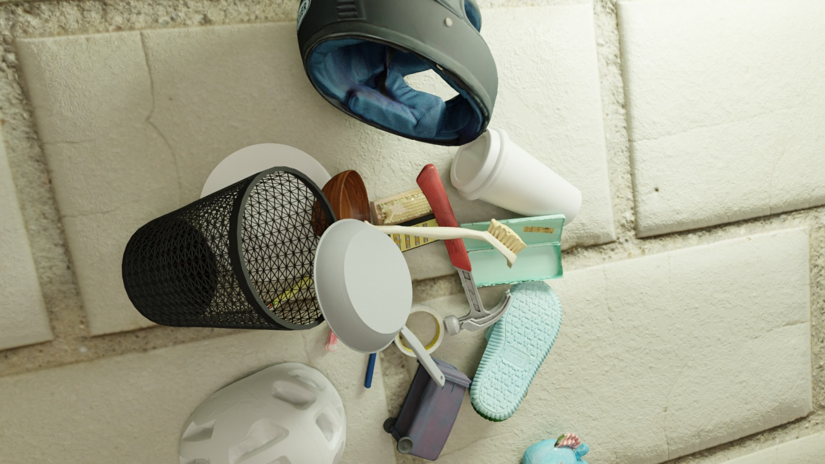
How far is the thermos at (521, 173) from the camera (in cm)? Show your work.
Edge pixels: (464, 144), (566, 224)
Real size parallel to the image plane ≈ 22.6 cm
Size in the image = √((566 − 464)² + (224 − 144)²) = 130 px
Focal length ≈ 590 px
Distance = focal length × real size ÷ size in the image = 590 × 22.6 ÷ 130 = 102.6 cm
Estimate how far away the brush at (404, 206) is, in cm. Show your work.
Edge pixels: (372, 218), (428, 202)
Real size parallel to the image plane ≈ 10.2 cm
Size in the image = √((428 − 372)² + (218 − 202)²) = 58 px
Distance = focal length × real size ÷ size in the image = 590 × 10.2 ÷ 58 = 103.8 cm
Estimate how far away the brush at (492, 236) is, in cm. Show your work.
Edge pixels: (373, 225), (514, 263)
Real size parallel to the image plane ≈ 23.7 cm
Size in the image = √((514 − 373)² + (263 − 225)²) = 146 px
Distance = focal length × real size ÷ size in the image = 590 × 23.7 ÷ 146 = 95.8 cm
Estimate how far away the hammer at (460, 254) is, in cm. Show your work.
Edge pixels: (435, 166), (467, 331)
Real size parallel to the image plane ≈ 29.0 cm
Size in the image = √((467 − 435)² + (331 − 166)²) = 168 px
Distance = focal length × real size ÷ size in the image = 590 × 29.0 ÷ 168 = 101.8 cm
